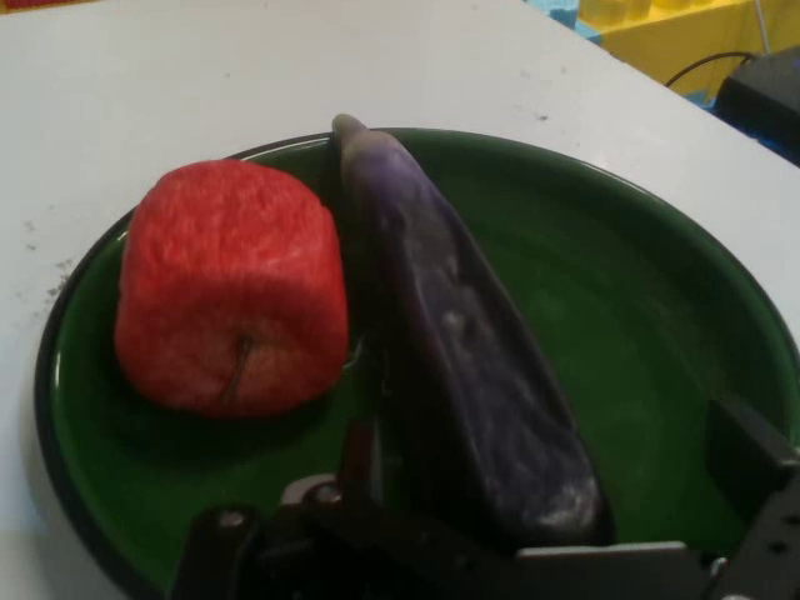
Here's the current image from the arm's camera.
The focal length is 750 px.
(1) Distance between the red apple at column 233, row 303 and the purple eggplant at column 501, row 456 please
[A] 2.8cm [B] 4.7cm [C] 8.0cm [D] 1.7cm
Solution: C
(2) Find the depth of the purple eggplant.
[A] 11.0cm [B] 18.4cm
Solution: B
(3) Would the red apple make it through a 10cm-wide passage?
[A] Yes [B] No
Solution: A
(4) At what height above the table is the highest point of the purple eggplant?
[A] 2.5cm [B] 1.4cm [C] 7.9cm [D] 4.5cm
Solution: D
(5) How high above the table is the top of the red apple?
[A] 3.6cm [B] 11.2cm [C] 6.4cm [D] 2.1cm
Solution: C
